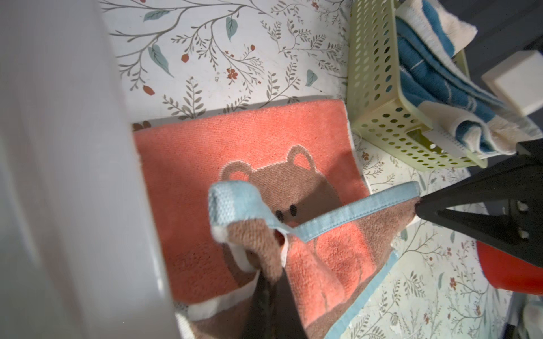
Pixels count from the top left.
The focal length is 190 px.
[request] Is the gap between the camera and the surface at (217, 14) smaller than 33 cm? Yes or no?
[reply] yes
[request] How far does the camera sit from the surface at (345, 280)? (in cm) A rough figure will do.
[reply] 16 cm
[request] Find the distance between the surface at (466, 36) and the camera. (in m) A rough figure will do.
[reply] 0.34 m
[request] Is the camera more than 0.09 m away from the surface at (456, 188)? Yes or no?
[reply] yes
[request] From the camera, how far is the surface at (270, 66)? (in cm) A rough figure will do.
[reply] 24 cm
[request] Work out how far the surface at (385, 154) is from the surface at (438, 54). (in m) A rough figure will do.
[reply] 0.16 m
